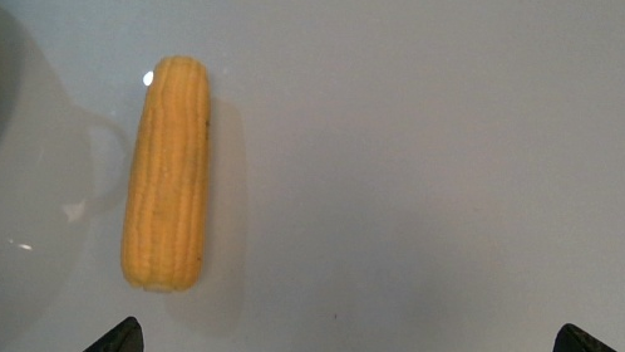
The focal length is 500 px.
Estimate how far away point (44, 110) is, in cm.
38.7
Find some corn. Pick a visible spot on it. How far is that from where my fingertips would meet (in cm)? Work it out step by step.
Where the fingertips would meet: at (345, 339), depth ≈ 10.0 cm
Corn: at (167, 174), depth ≈ 30.6 cm
Forward = object depth − fingertip depth = 30.6 − 10.0 = 20.6 cm
Right of the fingertips ≈ -9.3 cm
Down from the fingertips ≈ -5.5 cm
Straight-line distance = √(forward² + right² + down²) = √(20.6² + (-9.3)² + (-5.5)²) = 23.3 cm
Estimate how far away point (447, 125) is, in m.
0.353
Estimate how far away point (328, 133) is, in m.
0.359
